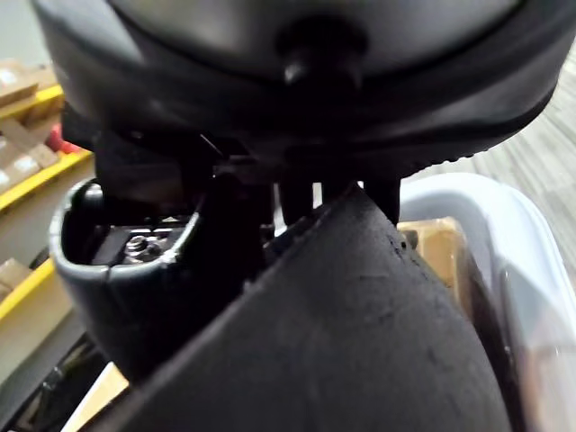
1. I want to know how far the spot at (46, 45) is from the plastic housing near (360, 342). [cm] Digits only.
7.9
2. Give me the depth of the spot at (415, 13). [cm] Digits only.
4.4
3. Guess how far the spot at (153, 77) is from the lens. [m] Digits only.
0.049
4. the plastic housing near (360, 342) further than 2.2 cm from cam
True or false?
True.
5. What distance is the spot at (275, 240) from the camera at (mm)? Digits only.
60
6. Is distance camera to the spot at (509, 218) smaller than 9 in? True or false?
True.
